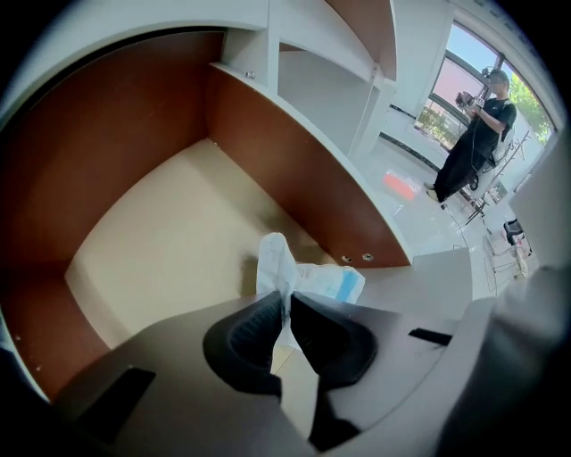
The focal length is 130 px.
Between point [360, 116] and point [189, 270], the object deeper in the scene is point [360, 116].
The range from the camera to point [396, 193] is 1.093 m.
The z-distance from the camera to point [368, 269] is 0.152 m.
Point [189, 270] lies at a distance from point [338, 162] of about 0.188 m.
